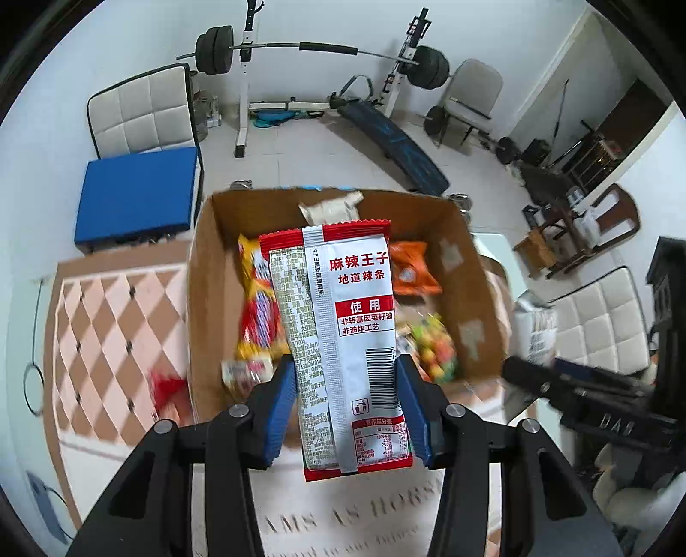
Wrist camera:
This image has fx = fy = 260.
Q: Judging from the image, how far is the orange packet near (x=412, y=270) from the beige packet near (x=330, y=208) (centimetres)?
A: 13.8 centimeters
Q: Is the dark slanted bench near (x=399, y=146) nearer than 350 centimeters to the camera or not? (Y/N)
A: Y
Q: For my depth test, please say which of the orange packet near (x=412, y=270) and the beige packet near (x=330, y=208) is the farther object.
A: the orange packet
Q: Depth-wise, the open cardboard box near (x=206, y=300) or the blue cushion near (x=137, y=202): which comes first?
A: the open cardboard box
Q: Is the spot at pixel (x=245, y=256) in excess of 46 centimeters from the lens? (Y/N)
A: N
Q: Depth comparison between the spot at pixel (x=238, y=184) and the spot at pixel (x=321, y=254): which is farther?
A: the spot at pixel (x=238, y=184)
